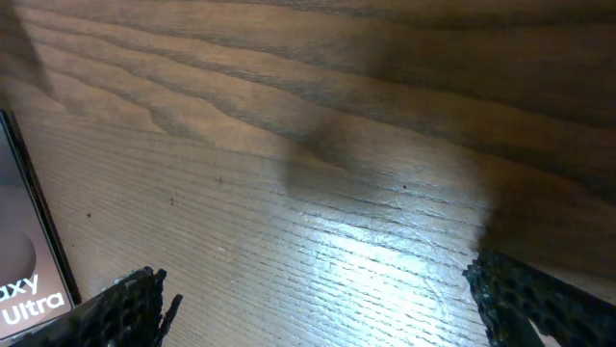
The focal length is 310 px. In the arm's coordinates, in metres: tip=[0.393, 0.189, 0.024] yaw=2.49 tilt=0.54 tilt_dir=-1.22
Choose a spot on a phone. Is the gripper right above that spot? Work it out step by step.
Phone: pixel (39, 293)
Going straight down, the gripper lands at: (343, 248)
Gap right in the image ~ -0.227 m
Gap up in the image ~ -0.073 m
Image right, in the arm's axes = (cos(yaw), sin(yaw)) = (cos(2.49), sin(2.49)) = (-0.795, 0.606)
Image up, in the arm's axes = (-sin(yaw), cos(yaw)) = (-0.606, -0.795)
Move = gap right * image right + gap up * image up = -0.227 * (-0.795, 0.606) + (-0.073) * (-0.606, -0.795) = (0.225, -0.080) m
Goal = tip + move = (0.393, 0.189) + (0.225, -0.080) = (0.618, 0.109) m
Distance to move = sqrt(0.225**2 + (-0.080)**2) = 0.239 m
Lined up (within 0.02 m)? 0.239 >= 0.02, so no
